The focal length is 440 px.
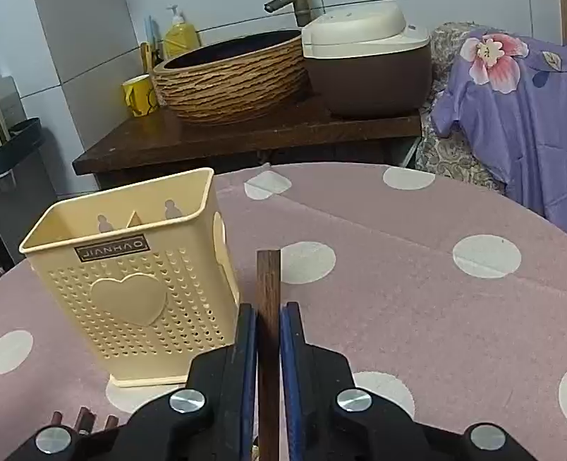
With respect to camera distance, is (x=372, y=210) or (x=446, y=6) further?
(x=446, y=6)

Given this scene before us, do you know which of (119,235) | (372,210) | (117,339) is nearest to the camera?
(119,235)

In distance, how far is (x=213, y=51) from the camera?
1066mm

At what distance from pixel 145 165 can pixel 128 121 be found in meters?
0.255

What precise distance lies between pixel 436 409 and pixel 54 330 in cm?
39.0

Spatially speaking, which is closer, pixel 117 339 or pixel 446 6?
pixel 117 339

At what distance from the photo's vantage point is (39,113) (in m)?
0.967

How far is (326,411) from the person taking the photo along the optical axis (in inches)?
3.21

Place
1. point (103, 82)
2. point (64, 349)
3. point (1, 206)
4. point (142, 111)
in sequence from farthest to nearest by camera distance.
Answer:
point (142, 111) → point (103, 82) → point (1, 206) → point (64, 349)

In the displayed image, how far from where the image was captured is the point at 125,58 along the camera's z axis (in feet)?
3.799

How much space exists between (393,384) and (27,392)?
336 mm

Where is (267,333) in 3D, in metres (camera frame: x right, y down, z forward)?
(-0.004, 0.029, 0.122)

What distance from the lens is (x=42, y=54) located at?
87.0 centimetres

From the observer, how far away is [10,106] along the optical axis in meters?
0.925

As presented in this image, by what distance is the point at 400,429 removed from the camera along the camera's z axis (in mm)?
73

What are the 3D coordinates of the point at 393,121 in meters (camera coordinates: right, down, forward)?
(0.200, -0.195, 0.754)

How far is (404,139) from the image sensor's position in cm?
79.0

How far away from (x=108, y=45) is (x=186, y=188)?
1004 millimetres

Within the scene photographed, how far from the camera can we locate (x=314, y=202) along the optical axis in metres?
0.550

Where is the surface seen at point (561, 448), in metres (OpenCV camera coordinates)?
(0.184, 0.146, 0.216)

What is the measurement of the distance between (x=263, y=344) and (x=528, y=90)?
721 mm

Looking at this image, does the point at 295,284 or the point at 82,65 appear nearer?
the point at 295,284

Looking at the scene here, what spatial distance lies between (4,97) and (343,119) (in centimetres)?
84.1
